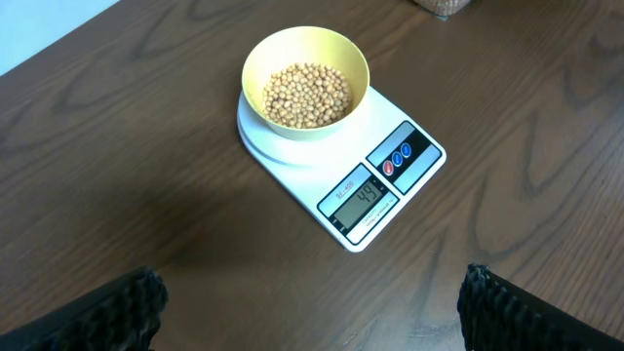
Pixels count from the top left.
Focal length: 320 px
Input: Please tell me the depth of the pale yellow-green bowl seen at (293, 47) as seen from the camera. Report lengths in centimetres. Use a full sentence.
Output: Along the camera's viewing axis, the pale yellow-green bowl seen at (293, 47) is 32.7 cm out.
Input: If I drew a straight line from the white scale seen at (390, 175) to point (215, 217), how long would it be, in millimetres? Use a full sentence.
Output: Between the white scale seen at (390, 175) and point (215, 217), the distance is 185 mm.
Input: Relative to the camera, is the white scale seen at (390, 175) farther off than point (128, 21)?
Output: nope
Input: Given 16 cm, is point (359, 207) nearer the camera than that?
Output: nope
